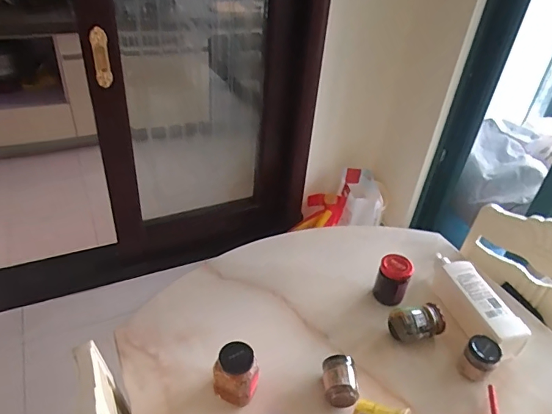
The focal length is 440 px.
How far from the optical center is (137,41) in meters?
2.018

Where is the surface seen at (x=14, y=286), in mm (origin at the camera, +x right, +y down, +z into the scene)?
(-1027, 311, 1724)

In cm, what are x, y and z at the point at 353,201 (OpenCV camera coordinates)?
(35.2, -2.6, 198.0)

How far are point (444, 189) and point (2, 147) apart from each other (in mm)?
2090

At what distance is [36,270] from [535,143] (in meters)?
2.466

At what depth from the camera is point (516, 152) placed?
2174mm

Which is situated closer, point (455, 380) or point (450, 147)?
point (455, 380)

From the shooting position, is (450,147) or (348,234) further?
(450,147)

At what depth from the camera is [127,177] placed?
1798mm

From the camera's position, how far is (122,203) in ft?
6.068

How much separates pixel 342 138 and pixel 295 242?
119.7 cm

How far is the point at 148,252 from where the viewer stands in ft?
6.271

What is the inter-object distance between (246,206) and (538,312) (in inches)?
51.37

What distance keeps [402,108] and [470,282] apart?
51.40 inches

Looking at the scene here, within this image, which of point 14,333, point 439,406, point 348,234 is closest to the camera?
point 439,406

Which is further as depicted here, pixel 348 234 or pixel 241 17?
pixel 241 17

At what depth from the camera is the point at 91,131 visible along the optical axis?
227.1 centimetres

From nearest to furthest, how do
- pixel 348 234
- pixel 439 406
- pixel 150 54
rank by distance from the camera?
pixel 439 406 < pixel 348 234 < pixel 150 54

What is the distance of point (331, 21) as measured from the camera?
1.854m

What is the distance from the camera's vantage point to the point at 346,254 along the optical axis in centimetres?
105.5

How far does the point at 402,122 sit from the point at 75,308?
1.628m

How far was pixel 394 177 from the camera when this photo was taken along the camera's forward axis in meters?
2.117

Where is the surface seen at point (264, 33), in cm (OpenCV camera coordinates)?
(-5.7, -83.3, 211.0)
